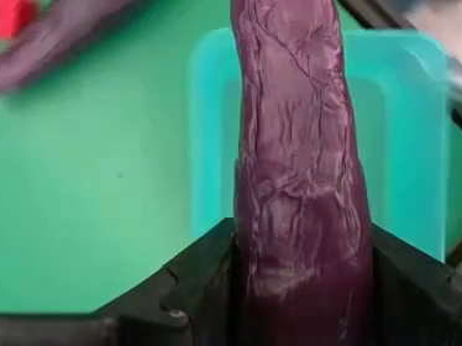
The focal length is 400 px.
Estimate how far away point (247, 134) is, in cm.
8.8
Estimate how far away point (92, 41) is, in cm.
23.4
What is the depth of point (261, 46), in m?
0.09
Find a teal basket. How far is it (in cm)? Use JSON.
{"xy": [397, 59], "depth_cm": 22.8}
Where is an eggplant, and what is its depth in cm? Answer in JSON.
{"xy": [303, 279], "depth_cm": 7.8}
